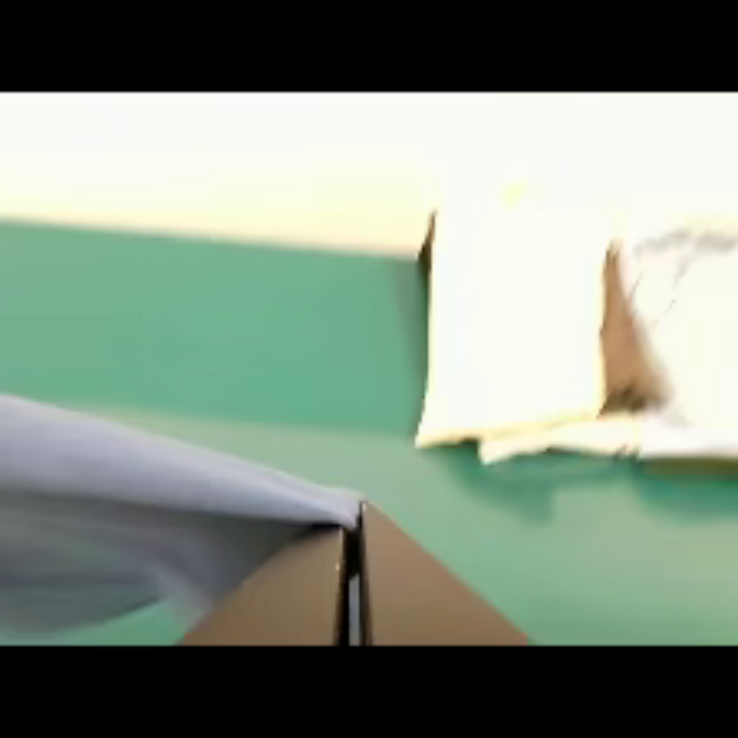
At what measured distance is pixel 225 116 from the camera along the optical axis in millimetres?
726

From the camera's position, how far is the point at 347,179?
0.749 metres

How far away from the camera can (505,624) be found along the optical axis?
0.109 metres

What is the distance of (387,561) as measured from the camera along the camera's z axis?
13.2 cm

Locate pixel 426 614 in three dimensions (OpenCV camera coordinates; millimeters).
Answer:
(16, 30, 111)

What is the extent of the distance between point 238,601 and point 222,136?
2.259ft

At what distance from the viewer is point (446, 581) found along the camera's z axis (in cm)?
12.3

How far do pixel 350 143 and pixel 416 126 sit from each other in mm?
65

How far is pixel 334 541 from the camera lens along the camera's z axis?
141 millimetres

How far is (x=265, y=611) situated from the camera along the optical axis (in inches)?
4.46

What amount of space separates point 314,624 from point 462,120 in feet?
2.303

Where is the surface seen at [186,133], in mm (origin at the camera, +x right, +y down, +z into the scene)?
(-129, -268, 733)

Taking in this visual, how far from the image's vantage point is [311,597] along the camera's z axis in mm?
118

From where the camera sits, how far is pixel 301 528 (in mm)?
153

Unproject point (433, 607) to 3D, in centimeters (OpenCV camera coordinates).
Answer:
(1.7, 3.0, 11.3)
